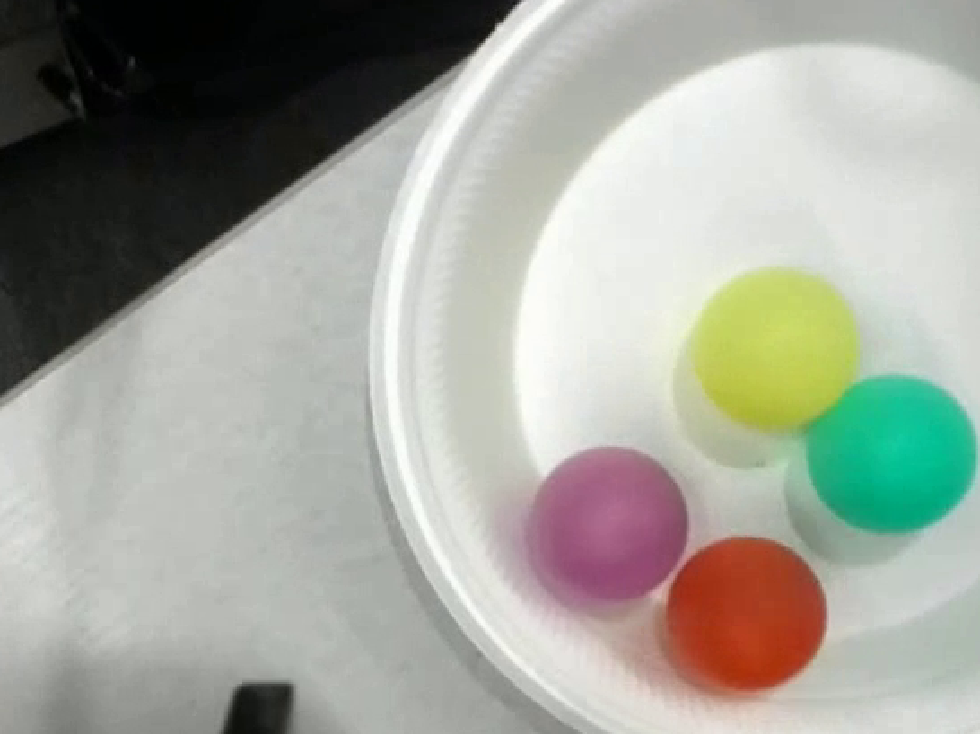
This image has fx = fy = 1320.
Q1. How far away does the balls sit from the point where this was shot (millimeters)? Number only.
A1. 316

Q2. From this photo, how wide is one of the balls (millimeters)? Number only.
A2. 39

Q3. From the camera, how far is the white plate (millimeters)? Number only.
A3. 336

